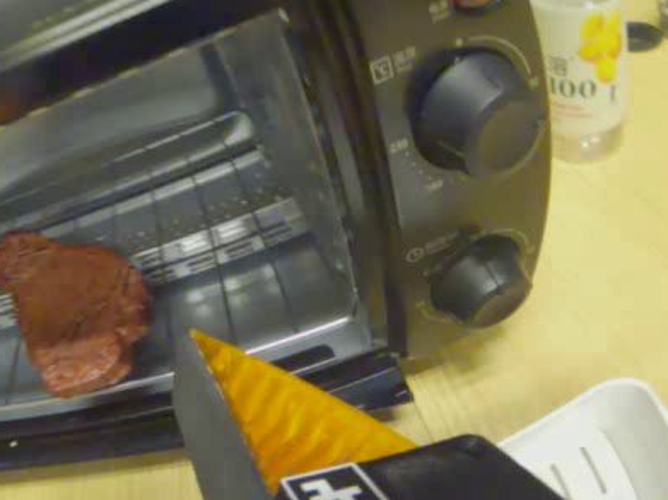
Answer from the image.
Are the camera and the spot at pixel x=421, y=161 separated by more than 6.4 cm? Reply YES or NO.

YES.

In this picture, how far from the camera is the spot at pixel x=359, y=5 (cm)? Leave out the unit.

12.0

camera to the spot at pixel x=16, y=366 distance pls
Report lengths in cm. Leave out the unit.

24.5

